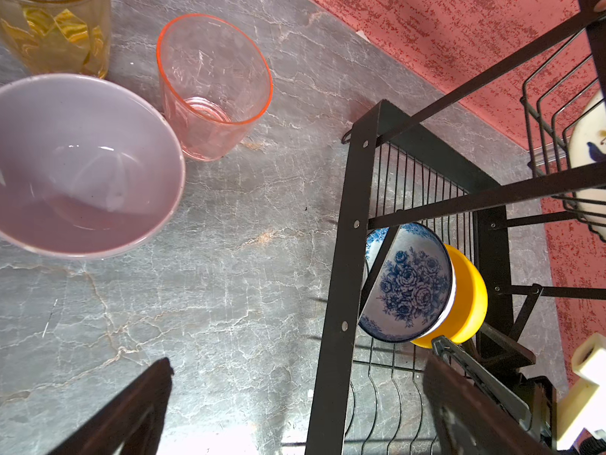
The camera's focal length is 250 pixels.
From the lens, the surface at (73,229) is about 19.8 centimetres away.
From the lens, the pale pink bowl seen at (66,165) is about 20.4 centimetres away.
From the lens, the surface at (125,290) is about 21.0 centimetres away.
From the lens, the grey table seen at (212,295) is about 24.2 centimetres away.
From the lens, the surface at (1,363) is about 16.9 centimetres away.
